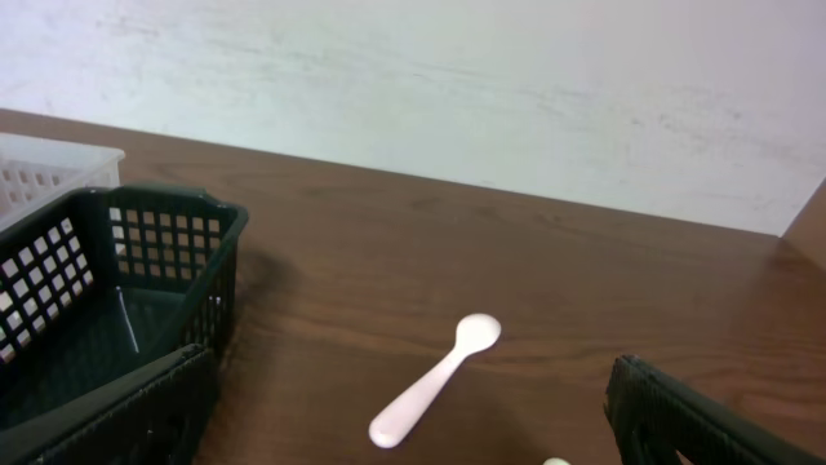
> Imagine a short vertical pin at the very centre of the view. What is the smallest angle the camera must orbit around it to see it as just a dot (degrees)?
approximately 59 deg
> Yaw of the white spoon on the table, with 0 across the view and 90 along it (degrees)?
approximately 51 deg
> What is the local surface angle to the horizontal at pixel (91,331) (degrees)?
approximately 2 deg
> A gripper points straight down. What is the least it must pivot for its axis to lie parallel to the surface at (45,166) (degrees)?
approximately 10 deg
